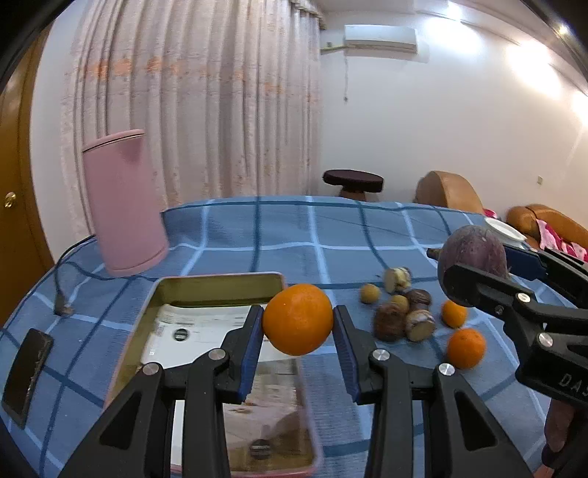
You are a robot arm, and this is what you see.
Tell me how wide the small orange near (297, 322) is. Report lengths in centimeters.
Roughly 3.6 cm.
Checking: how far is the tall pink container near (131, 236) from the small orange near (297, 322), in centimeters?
Roughly 32.4 cm.
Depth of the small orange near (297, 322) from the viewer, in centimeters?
Roughly 10.0 cm.
